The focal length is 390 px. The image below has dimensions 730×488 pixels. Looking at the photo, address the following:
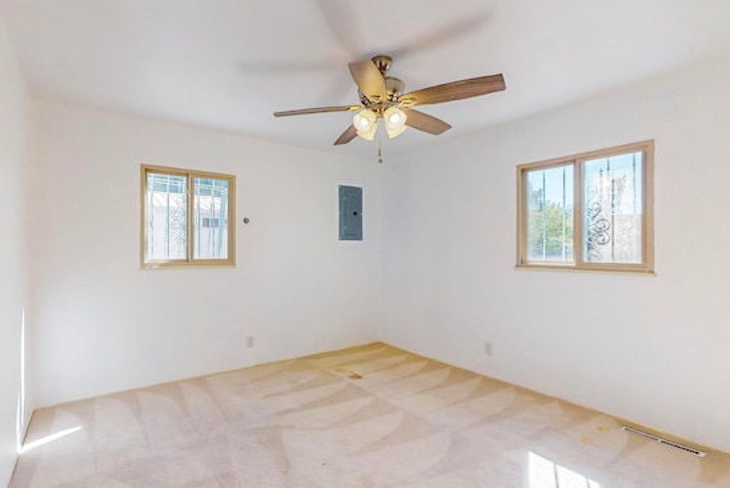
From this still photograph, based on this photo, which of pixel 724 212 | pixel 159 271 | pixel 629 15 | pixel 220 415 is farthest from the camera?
pixel 159 271

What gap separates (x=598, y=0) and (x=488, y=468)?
2.52m

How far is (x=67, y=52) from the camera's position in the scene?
7.98 feet

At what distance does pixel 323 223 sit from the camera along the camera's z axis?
15.6 feet

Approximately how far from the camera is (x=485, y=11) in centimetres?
196

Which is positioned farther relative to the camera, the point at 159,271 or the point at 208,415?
the point at 159,271

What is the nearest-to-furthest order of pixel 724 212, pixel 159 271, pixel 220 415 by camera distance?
pixel 724 212 → pixel 220 415 → pixel 159 271

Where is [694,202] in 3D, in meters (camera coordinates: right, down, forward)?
(2.14, -0.27, 2.49)

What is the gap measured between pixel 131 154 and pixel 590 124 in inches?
152

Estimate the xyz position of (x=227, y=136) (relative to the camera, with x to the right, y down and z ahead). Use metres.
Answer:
(-1.40, -1.09, 4.05)

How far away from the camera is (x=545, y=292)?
3.34 metres

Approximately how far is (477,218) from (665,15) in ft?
7.21

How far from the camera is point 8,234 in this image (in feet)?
7.51

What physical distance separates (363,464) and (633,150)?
111 inches

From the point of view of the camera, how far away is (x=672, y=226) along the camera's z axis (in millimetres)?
2595

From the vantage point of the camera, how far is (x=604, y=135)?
2.95m

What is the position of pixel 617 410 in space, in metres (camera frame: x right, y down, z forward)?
(1.88, 1.24, 2.86)

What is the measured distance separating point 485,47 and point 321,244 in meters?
2.97

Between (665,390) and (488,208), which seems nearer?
(665,390)

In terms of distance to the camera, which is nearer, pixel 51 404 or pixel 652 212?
pixel 652 212

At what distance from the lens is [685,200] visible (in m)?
2.53

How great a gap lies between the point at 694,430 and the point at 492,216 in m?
2.17

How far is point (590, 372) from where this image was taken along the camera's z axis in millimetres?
3016
